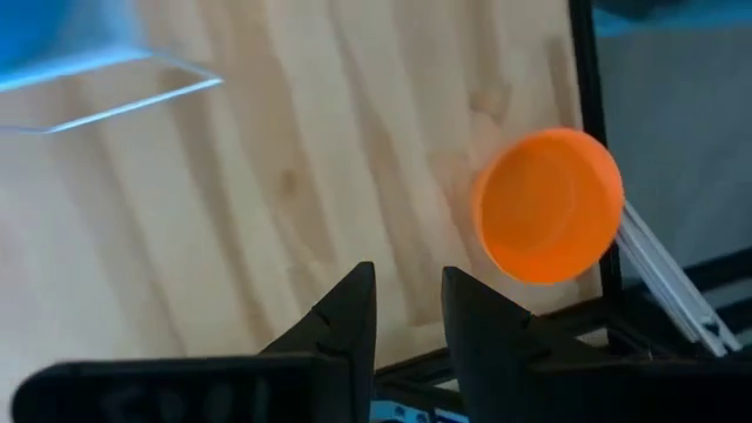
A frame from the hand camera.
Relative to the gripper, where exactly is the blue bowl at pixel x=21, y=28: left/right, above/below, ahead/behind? 25 centimetres left; 9 centimetres up; 18 centimetres forward
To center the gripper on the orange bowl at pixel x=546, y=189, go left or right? Right
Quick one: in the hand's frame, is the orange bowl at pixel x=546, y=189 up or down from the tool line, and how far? 3 centimetres down
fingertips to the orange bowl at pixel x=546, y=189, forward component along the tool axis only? Roughly 21 centimetres
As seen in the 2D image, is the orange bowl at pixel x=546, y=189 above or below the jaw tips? Above
